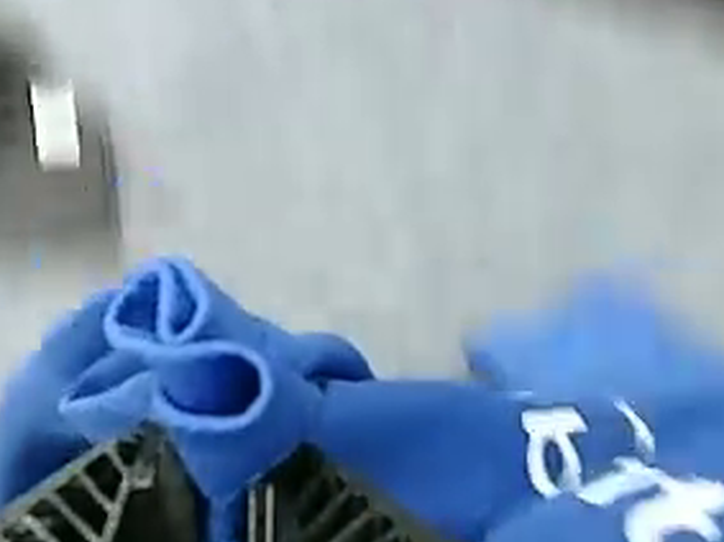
Question: What's the camera's distance to the point at (249, 246)?
Answer: approx. 383 millimetres

Question: Going by depth from the camera, is the blue shirt at pixel (198, 371) the nearer one relative to the point at (548, 103)? Return a boolean.
Answer: true

Question: Note to self: check how much farther the point at (234, 210) is from the camera than the point at (190, 453).
Answer: approx. 266 millimetres

Question: what depth is the point at (75, 259) at
Answer: approx. 359 millimetres

Question: Work out how far the point at (697, 302) is from the camera's viewpoint.
Answer: approx. 396 millimetres

Question: Now find how far the point at (548, 103) is from the blue shirt at pixel (198, 371).
Answer: approx. 318 millimetres

